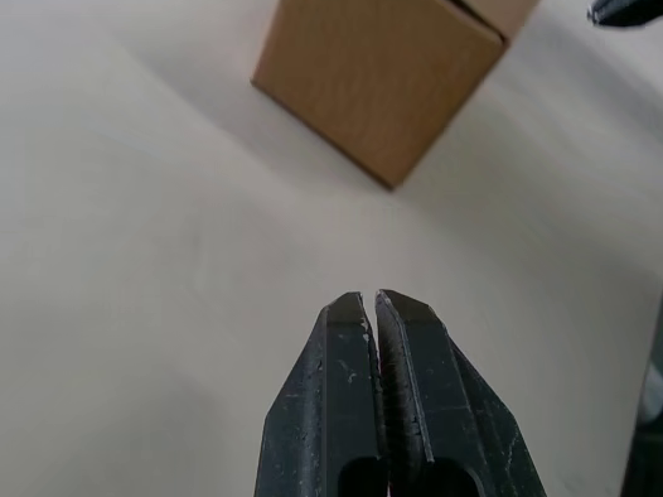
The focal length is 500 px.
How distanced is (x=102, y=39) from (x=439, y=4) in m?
0.105

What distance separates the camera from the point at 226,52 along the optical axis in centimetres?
18.4

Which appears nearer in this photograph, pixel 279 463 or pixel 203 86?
pixel 279 463

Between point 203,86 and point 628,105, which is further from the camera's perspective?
point 628,105

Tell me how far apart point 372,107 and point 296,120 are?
0.030 meters

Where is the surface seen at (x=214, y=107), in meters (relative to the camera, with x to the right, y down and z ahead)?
(-0.039, -0.046, 0.165)

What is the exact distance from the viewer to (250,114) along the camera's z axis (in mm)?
171

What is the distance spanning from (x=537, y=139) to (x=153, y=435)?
0.712 feet

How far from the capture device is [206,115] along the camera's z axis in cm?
16.2

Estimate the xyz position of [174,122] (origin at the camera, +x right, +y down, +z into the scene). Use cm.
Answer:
(-4.9, -3.9, 15.6)

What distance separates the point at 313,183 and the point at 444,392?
11.3 centimetres

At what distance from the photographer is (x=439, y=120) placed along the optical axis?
0.161 metres

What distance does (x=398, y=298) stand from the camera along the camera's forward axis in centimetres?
8.8

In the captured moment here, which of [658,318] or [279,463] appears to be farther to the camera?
[658,318]

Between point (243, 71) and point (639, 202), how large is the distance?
20.7cm

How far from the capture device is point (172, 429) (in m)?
0.103

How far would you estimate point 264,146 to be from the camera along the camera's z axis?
0.165 meters

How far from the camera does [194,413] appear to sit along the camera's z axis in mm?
108

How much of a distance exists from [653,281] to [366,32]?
6.84 inches

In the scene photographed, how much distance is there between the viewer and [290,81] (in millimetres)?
173

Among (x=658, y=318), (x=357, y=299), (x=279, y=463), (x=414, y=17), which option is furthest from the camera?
(x=658, y=318)

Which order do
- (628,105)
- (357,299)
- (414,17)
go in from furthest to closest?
(628,105) → (414,17) → (357,299)

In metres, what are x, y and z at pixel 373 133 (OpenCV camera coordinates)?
(0.014, -0.040, 0.173)
